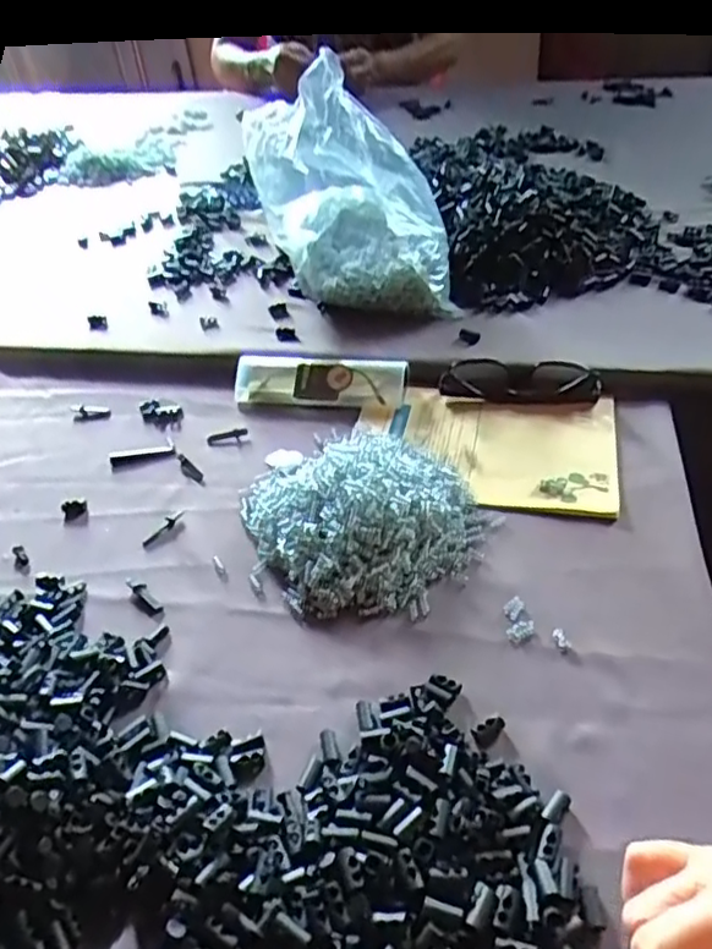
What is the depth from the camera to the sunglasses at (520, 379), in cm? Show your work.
Edges: (438, 380), (602, 385)
True size across the view: about 13.7 cm
Size in the image = sqrt((602 - 438)^2 + (385 - 380)^2) = 164 px
Focal length: about 730 px
Distance from the camera = focal length * true size / size in the image = 730 * 13.7 / 164 = 61.0 cm
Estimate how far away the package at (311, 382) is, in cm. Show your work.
Edges: (234, 381), (406, 384)
True size across the view: about 15.2 cm
Size in the image = sqrt((406 - 234)^2 + (384 - 381)^2) = 172 px
Distance from the camera = focal length * true size / size in the image = 730 * 15.2 / 172 = 64.5 cm
